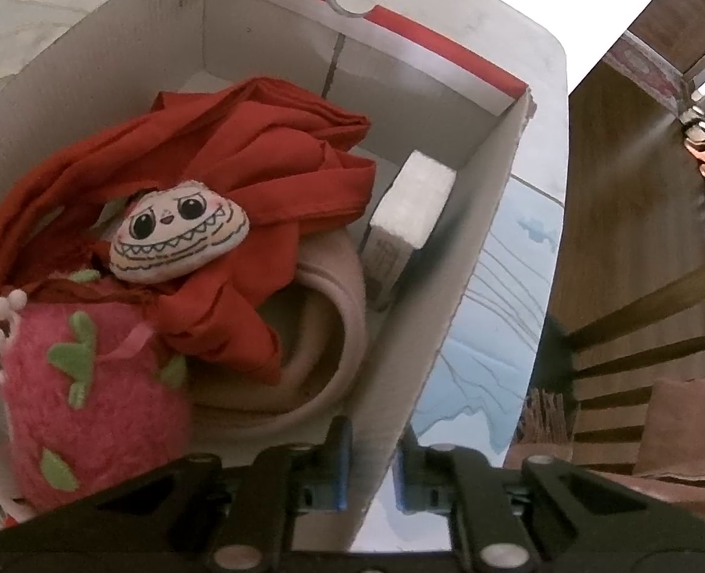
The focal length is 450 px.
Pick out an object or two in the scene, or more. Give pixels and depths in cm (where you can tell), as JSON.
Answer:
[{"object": "beige band", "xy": [323, 332]}, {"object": "red cloth", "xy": [238, 161], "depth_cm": 18.0}, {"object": "box", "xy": [432, 325]}, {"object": "pink plush strawberry", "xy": [92, 386], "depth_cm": 11.9}, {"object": "small white carton", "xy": [408, 210], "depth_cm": 18.8}]

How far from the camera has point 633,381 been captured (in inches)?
21.92

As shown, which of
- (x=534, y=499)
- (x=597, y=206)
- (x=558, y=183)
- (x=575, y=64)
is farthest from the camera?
(x=597, y=206)

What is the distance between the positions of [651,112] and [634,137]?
383 millimetres

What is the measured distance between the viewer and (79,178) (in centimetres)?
16.4

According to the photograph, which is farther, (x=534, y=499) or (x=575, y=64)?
(x=575, y=64)

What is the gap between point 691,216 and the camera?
1.594m

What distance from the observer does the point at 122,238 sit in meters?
0.142

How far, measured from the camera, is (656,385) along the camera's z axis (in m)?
0.450

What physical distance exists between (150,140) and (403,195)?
11.7cm

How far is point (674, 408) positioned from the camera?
0.405 meters

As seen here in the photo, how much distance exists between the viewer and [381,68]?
0.754ft

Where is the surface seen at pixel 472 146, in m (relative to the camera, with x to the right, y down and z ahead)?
(0.068, -0.082, 0.247)

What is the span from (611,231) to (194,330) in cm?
155.3

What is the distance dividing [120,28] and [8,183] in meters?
0.097

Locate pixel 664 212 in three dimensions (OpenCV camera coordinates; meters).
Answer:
(1.273, -0.332, 1.520)

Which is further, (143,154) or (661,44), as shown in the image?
(661,44)

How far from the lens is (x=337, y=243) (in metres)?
0.197
